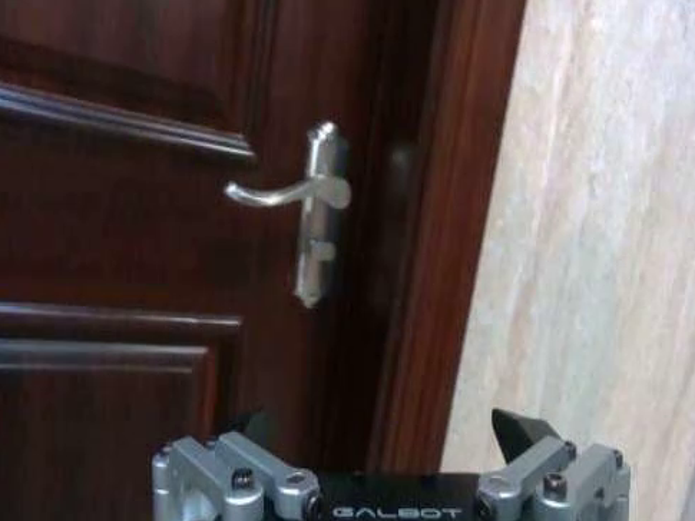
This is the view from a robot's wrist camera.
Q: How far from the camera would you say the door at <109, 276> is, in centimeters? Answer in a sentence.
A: The distance from the camera to the door at <109, 276> is 44.5 cm.
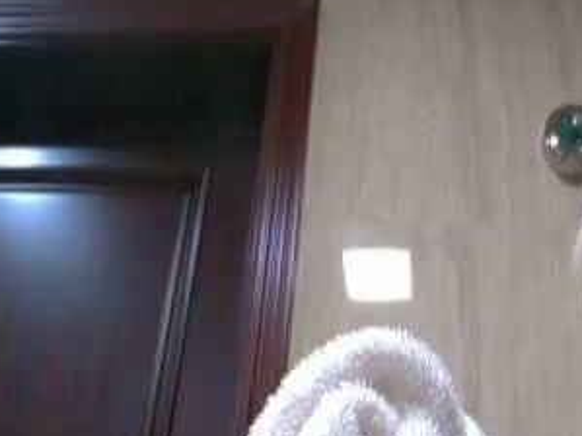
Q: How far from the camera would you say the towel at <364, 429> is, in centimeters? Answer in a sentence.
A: The distance from the camera to the towel at <364, 429> is 17.7 cm.
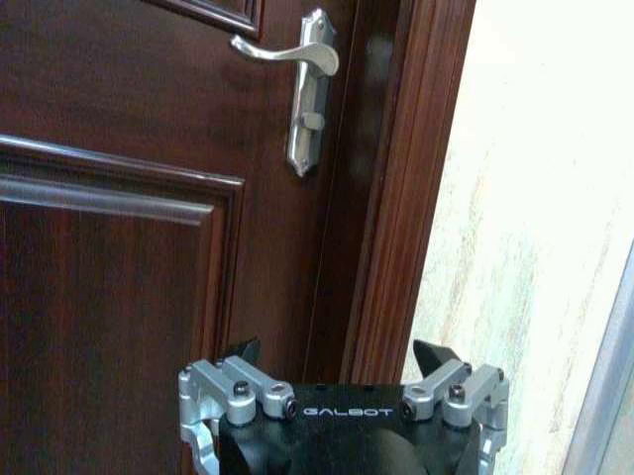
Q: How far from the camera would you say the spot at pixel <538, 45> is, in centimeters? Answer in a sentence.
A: The distance from the camera to the spot at pixel <538, 45> is 40.4 cm.
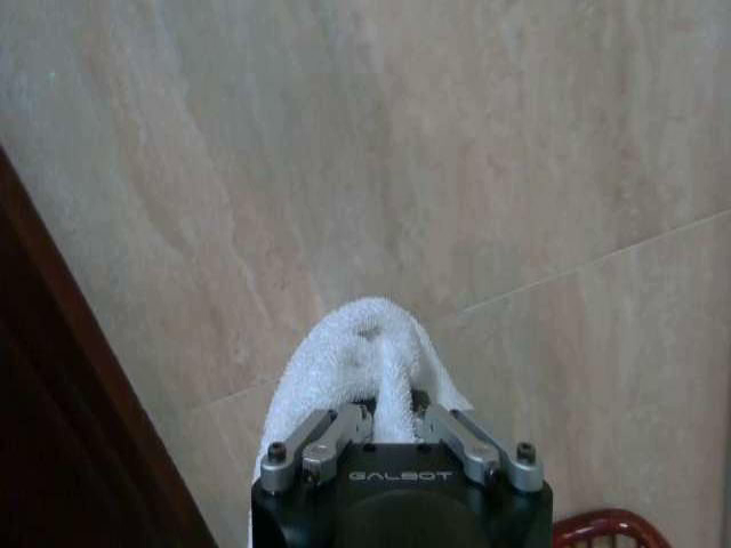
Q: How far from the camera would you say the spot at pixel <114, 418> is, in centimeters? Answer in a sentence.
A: The distance from the camera to the spot at pixel <114, 418> is 31.9 cm.
